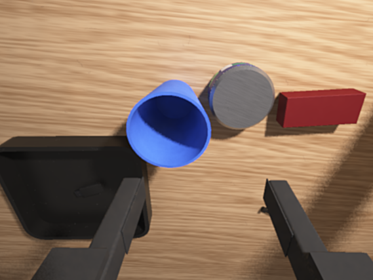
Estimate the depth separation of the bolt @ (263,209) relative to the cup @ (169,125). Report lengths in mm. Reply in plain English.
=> By about 95 mm.
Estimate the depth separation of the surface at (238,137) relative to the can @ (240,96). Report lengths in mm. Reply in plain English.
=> By about 67 mm.
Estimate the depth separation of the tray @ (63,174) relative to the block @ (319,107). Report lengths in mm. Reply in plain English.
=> By about 86 mm.
